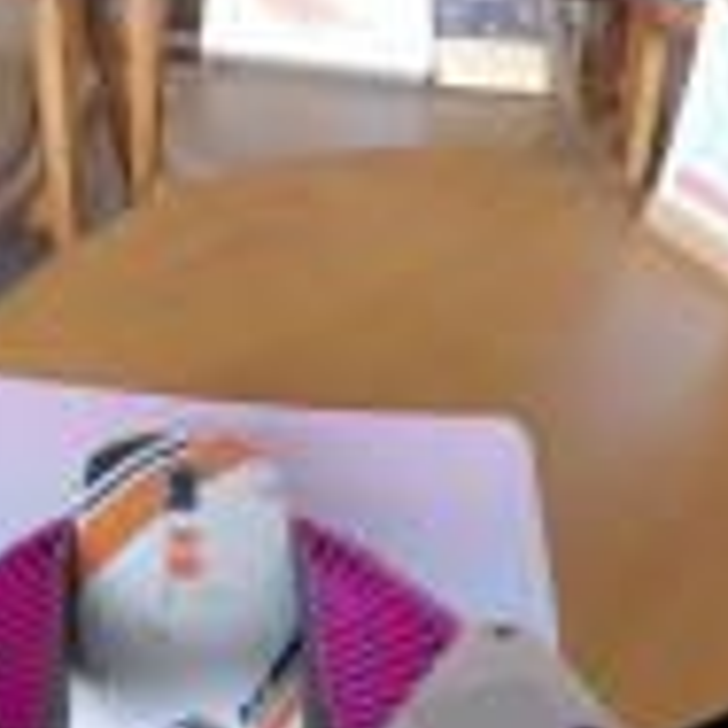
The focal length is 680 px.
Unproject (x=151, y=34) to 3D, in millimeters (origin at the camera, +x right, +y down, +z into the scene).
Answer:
(-223, -364, 660)

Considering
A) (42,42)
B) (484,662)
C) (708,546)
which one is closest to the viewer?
(484,662)

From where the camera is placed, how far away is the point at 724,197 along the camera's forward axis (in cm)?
39.7

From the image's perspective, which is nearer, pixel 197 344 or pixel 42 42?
pixel 197 344

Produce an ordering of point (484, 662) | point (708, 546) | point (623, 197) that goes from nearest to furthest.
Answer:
point (484, 662) < point (708, 546) < point (623, 197)

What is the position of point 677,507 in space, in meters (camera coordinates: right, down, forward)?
(0.146, 0.068, 0.278)

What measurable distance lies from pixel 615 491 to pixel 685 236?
0.22 metres

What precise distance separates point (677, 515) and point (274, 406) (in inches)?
7.45

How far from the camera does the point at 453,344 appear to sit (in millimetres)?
330

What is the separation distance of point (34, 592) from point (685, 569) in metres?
0.25

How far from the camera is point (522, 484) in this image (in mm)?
275

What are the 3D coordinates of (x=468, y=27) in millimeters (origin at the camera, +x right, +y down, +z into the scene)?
(154, -416, 786)

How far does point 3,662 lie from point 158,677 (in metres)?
0.04

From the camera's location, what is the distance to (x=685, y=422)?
314mm

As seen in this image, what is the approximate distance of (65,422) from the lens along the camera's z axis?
0.26 meters

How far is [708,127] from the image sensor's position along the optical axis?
1.254 feet

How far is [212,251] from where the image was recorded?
1.157 ft

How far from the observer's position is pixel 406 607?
0.12 m

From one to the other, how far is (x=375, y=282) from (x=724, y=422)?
20.5 cm

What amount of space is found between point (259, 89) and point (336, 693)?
72.8 centimetres

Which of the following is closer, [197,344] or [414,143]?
[197,344]

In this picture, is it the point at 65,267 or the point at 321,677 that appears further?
the point at 65,267

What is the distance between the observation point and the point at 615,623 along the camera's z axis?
0.776ft
